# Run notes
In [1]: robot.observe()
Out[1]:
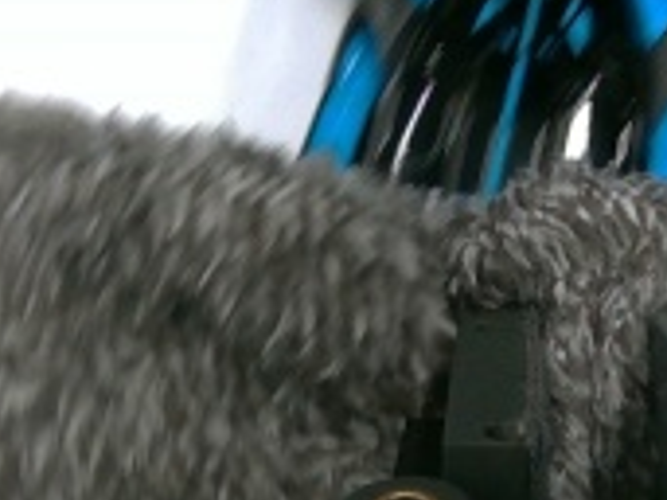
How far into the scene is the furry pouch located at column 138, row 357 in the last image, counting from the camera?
112 mm

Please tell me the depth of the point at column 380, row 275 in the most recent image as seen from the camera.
101 mm

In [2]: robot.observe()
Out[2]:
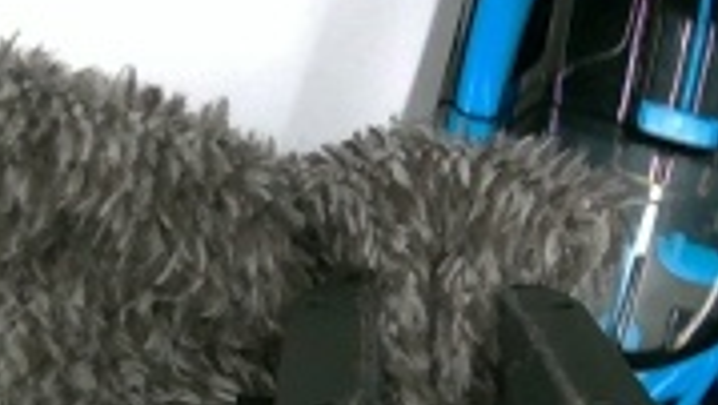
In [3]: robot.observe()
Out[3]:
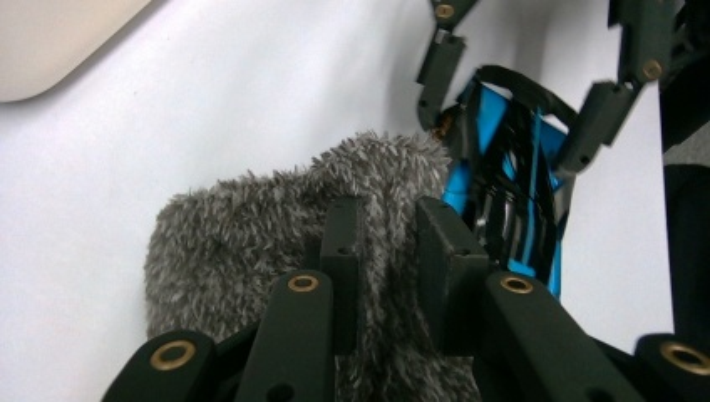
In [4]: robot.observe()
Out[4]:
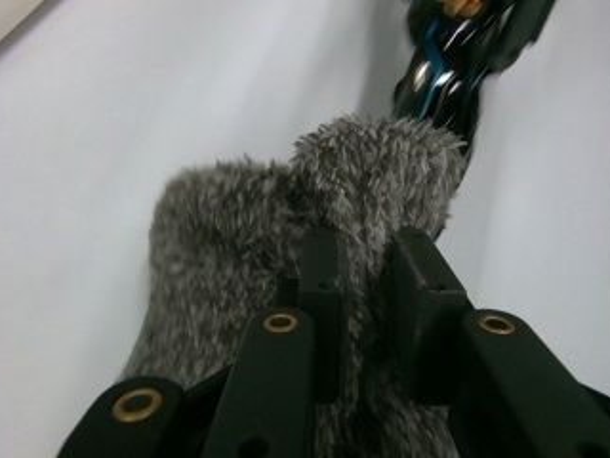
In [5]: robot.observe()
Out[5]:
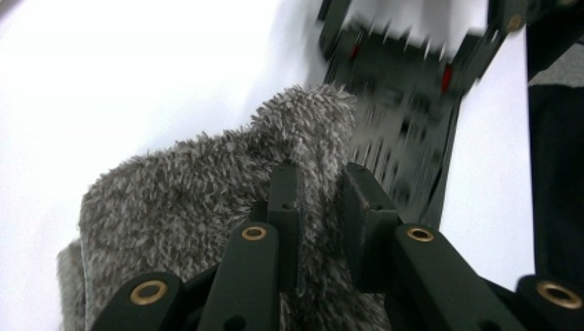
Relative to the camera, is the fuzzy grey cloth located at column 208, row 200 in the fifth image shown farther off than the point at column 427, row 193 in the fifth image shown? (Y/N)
N

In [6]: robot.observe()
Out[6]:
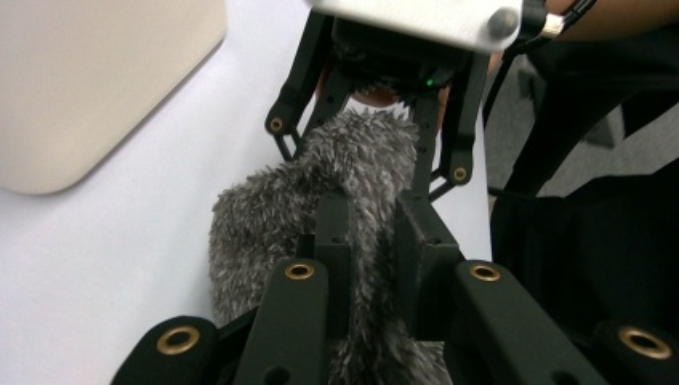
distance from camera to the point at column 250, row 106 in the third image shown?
194 mm

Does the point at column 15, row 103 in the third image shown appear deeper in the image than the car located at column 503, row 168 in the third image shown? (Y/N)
Y

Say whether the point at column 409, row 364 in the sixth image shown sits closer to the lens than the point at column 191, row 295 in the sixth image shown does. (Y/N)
Y

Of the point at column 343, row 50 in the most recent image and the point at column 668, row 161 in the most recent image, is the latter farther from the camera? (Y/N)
Y

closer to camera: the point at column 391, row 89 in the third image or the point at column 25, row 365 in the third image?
the point at column 25, row 365 in the third image

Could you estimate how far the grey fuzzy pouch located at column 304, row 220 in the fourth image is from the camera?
101 mm

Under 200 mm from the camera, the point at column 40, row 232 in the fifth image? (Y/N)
Y

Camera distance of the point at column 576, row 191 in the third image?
192 mm

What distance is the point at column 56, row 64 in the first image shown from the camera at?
184 mm

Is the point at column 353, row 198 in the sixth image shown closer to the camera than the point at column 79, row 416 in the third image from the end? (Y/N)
Y

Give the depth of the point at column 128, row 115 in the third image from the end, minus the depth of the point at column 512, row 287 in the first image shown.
115 mm

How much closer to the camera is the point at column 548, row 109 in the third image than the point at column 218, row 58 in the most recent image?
190 mm

